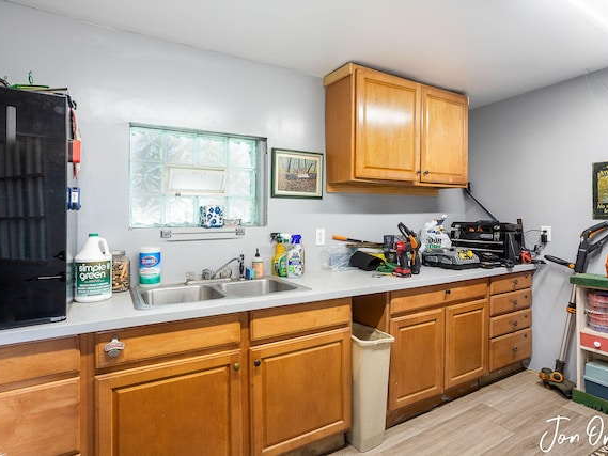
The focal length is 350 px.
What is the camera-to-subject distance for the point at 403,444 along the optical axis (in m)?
1.94

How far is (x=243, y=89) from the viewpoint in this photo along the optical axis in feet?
7.36

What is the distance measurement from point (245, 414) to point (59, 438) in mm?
702

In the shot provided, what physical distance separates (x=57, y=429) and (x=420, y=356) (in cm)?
184

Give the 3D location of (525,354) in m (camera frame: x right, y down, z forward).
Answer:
(1.79, 1.02, 2.78)

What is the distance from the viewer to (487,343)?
251 cm

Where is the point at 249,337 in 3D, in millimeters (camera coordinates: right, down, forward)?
(-251, 508, 1612)

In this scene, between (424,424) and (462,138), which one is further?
(462,138)

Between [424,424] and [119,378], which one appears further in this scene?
[424,424]

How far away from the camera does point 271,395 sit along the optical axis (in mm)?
1662

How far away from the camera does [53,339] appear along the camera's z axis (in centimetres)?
125

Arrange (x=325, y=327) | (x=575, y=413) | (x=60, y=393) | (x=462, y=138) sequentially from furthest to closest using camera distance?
1. (x=462, y=138)
2. (x=575, y=413)
3. (x=325, y=327)
4. (x=60, y=393)

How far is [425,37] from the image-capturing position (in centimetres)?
199

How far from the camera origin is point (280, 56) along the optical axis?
221 centimetres

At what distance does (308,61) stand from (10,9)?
154 cm

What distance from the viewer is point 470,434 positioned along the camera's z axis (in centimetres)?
202

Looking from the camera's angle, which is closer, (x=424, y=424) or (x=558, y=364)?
(x=424, y=424)

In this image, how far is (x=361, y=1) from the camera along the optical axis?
5.41 ft

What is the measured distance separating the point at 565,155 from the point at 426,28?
1633 mm

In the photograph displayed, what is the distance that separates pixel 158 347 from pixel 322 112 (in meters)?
1.89

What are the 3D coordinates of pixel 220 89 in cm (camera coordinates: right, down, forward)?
(-52, -86, 217)

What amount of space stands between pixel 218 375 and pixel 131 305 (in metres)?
0.48

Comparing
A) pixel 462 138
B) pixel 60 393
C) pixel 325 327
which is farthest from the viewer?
pixel 462 138
